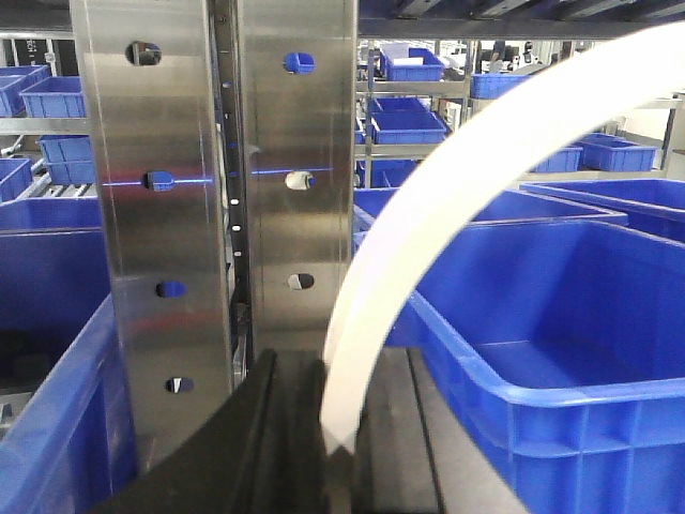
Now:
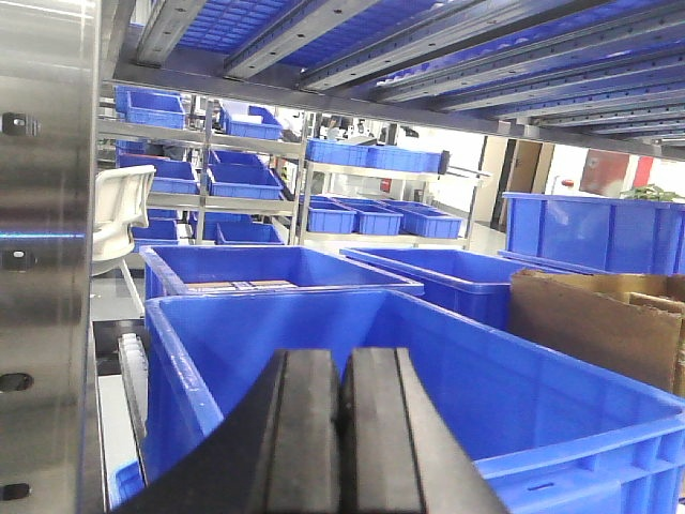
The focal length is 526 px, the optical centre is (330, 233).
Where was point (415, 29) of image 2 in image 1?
out of view
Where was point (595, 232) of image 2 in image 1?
out of view
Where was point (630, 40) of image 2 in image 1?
out of view
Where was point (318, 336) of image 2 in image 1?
[511, 269]
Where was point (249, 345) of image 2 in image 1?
[443, 276]
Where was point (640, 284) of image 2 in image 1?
out of view
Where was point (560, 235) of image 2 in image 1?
out of view
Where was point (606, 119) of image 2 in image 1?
out of view
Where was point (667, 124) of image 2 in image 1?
out of view
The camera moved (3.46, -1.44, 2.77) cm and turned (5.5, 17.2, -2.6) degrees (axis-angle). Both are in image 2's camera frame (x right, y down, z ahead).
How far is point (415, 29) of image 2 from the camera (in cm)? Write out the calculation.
Match in image 1: out of view, so can't triangulate
Depth by eye ≈ 67.8 cm
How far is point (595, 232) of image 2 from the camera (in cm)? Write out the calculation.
Match in image 1: out of view, so can't triangulate
Depth by eye ≈ 118.0 cm
